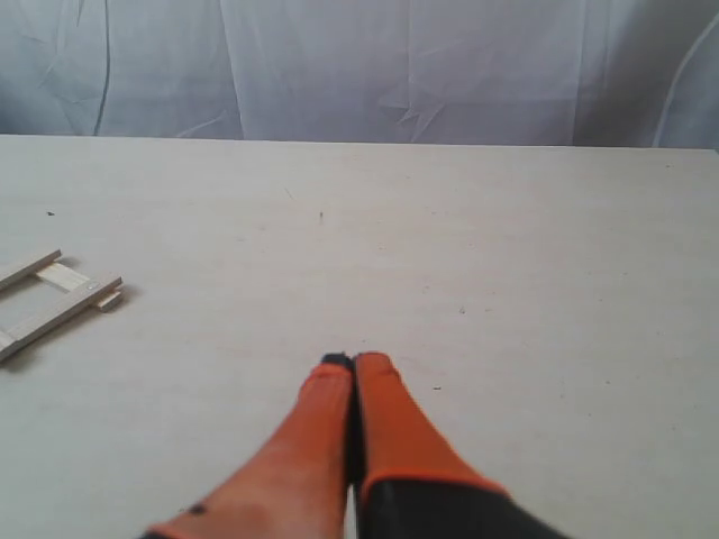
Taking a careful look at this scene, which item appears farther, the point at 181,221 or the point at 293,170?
the point at 293,170

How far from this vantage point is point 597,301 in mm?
421

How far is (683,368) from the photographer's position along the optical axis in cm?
36.3

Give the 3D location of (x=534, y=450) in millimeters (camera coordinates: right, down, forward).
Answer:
(99, 115, 313)

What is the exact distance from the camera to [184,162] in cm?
64.4

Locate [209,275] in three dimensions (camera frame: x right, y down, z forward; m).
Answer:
(-0.122, 0.024, 0.455)

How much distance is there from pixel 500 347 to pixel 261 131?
550 mm

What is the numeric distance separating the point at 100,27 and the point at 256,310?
56.5 cm

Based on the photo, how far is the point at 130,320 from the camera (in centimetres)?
41.0

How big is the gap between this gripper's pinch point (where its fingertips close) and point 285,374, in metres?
0.252

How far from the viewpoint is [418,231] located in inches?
20.08

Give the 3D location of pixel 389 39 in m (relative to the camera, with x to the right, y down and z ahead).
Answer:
(0.040, -0.267, 0.719)

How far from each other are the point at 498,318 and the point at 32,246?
40.5 centimetres

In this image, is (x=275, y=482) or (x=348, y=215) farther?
(x=348, y=215)

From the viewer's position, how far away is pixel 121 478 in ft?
0.991

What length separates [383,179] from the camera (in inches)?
23.69

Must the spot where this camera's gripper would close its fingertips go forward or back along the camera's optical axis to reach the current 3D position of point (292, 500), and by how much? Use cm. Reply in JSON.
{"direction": "back", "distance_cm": 5.4}

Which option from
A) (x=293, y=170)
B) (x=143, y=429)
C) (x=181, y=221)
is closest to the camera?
(x=143, y=429)

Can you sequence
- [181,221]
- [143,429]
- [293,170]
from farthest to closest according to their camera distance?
[293,170] > [181,221] > [143,429]

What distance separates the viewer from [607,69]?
0.710 metres

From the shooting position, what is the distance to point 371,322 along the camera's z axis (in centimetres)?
40.4

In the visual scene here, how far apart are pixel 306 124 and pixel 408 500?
76.5cm

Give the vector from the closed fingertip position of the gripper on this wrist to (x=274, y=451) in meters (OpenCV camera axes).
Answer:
(-0.011, -0.003, -0.042)

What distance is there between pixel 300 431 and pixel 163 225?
18.79 inches

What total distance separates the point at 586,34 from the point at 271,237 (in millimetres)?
480

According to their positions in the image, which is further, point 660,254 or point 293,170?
point 293,170

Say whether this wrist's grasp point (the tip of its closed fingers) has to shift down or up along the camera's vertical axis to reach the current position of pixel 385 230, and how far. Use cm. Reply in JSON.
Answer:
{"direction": "up", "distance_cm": 4.6}
